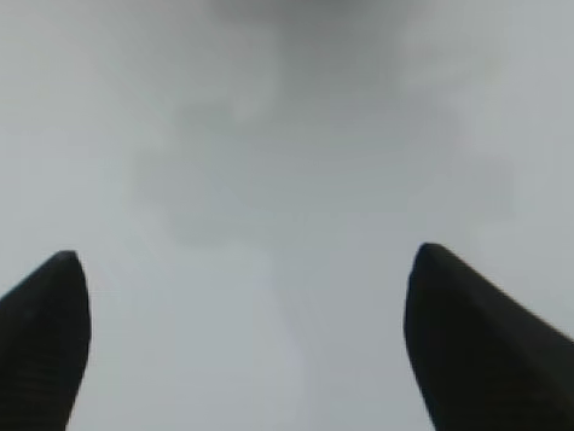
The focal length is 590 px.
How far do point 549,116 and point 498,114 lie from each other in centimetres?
1.8

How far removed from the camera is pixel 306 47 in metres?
0.235

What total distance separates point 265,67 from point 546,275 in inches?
5.27

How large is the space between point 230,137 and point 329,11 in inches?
2.53

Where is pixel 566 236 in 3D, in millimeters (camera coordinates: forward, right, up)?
(231, 104, -7)

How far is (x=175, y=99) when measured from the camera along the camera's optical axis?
23.8 cm

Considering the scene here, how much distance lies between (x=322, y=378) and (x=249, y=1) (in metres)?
0.153

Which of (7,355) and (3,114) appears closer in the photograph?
(7,355)

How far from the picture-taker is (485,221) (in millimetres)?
232

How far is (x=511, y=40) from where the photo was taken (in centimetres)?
23.0

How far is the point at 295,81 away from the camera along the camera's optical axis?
0.236 meters

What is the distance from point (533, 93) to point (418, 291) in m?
0.147

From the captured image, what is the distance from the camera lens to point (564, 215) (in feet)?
0.756

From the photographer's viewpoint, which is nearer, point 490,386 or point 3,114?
point 490,386

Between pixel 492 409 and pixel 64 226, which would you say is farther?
pixel 64 226

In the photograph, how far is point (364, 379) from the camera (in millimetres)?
236

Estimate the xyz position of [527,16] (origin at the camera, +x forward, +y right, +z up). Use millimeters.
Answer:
(230, 92, 77)

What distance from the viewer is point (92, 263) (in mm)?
241

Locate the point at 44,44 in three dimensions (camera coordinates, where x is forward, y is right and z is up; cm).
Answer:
(24.1, -10.2, 7.2)

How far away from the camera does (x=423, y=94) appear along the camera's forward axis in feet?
0.763

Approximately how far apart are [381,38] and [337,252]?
3.42 inches
